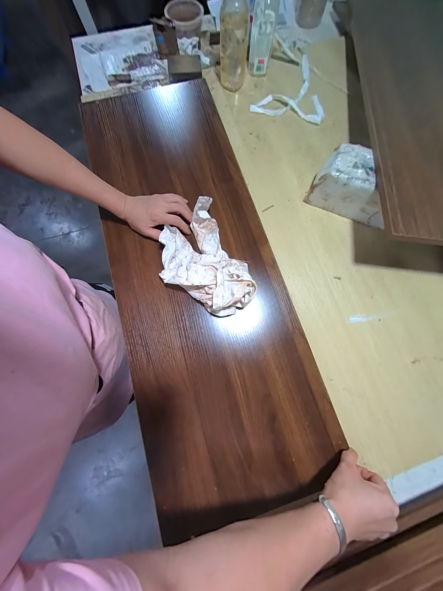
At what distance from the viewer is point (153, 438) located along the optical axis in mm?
340

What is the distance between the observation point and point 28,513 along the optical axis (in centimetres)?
14.6

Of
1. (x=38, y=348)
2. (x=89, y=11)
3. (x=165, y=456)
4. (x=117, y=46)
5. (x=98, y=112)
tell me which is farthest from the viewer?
(x=89, y=11)

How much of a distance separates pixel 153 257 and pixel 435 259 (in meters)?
0.66

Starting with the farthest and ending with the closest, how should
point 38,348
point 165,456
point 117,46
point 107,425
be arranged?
1. point 117,46
2. point 107,425
3. point 165,456
4. point 38,348

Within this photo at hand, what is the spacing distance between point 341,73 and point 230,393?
1.09 meters

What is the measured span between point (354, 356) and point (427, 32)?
0.98 metres

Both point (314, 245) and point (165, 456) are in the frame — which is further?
point (314, 245)

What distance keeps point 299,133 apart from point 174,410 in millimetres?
778

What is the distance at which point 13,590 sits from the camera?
12.2cm

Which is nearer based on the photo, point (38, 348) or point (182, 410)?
point (38, 348)

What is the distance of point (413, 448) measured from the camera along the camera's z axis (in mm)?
389

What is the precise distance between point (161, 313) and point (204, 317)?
0.09 m

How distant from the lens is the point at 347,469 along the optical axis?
0.984 feet

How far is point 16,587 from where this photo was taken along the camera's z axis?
124 mm

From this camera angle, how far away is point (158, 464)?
1.090 feet

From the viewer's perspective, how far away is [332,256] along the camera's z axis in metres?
0.47

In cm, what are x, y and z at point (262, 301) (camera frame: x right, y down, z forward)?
(8.7, 1.3, 40.4)

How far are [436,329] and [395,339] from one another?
9.8cm

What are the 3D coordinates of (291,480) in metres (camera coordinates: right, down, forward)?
(0.124, 0.327, 0.338)

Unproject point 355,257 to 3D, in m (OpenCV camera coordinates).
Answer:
(0.335, -0.096, 0.479)

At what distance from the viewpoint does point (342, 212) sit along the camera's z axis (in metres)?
0.49
